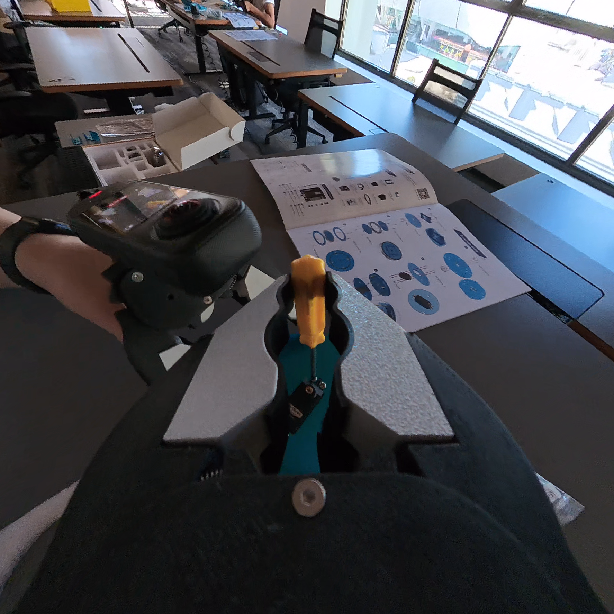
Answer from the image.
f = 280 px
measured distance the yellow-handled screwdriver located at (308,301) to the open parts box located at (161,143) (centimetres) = 149.1
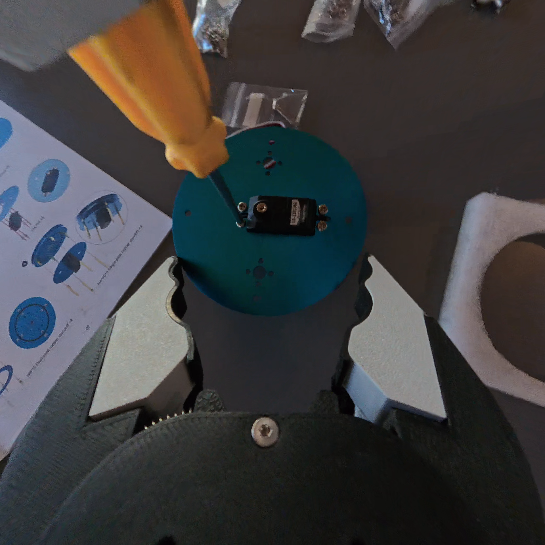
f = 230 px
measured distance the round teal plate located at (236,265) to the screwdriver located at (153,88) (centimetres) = 10.1
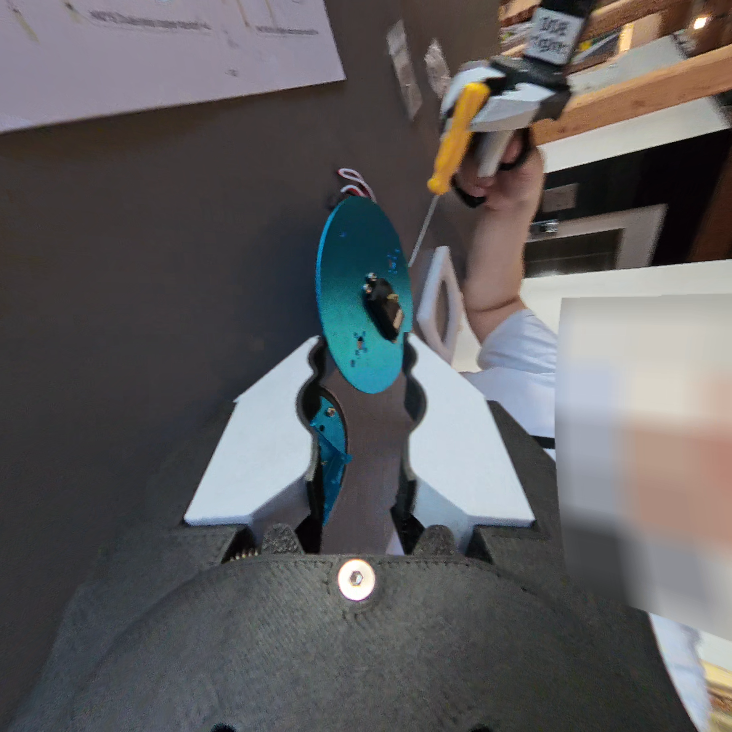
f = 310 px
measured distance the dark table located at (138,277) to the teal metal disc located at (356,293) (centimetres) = 10.2
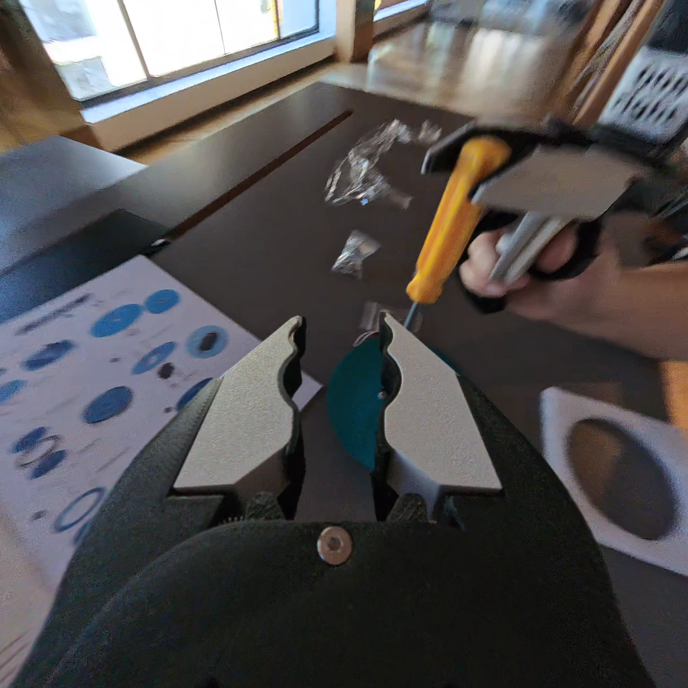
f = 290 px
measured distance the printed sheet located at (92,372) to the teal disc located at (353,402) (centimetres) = 23.9
